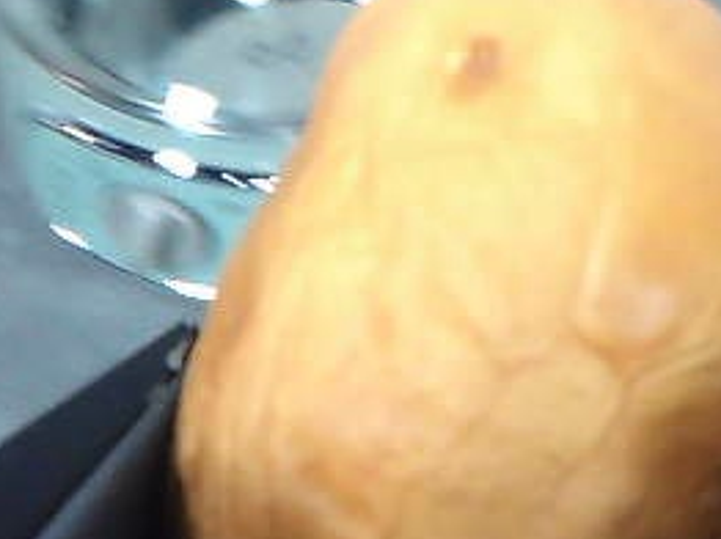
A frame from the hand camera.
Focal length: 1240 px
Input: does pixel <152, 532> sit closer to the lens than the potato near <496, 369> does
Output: no
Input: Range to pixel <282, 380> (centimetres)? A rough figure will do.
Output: 9cm
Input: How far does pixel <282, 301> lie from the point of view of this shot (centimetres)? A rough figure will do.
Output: 9cm
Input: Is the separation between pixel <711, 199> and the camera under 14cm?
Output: yes
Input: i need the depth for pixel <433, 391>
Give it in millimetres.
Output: 87mm
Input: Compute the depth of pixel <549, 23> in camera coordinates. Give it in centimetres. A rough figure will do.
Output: 9cm
